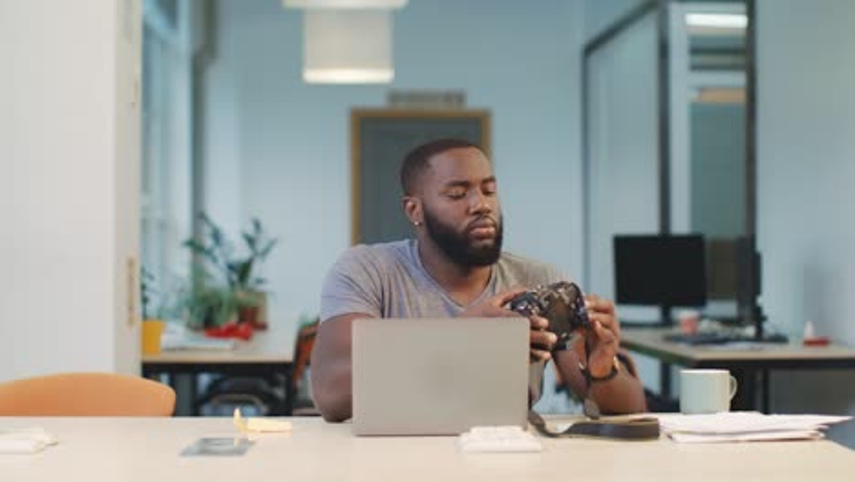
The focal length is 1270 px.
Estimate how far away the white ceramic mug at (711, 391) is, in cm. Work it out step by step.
Endpoints: (679, 390), (736, 390)
Actual size ≈ 11.8 cm
Size in the image = 736 - 679 = 57 px
Distance from the camera = focal length * actual size / size in the image = 1270 * 11.8 / 57 = 262.9 cm
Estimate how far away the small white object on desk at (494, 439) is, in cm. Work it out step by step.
Endpoints: (457, 442), (539, 441)
Actual size ≈ 14.2 cm
Size in the image = sqrt((539 - 457)^2 + (442 - 441)^2) = 82 px
Distance from the camera = focal length * actual size / size in the image = 1270 * 14.2 / 82 = 219.9 cm
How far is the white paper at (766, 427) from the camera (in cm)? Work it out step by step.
Endpoints: (657, 419), (852, 419)
Actual size ≈ 36.1 cm
Size in the image = 852 - 657 = 195 px
Distance from the camera = focal length * actual size / size in the image = 1270 * 36.1 / 195 = 235.1 cm
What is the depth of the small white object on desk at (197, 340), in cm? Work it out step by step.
Endpoints: (161, 341), (236, 341)
Actual size ≈ 31.5 cm
Size in the image = 236 - 161 = 75 px
Distance from the camera = focal length * actual size / size in the image = 1270 * 31.5 / 75 = 533.4 cm
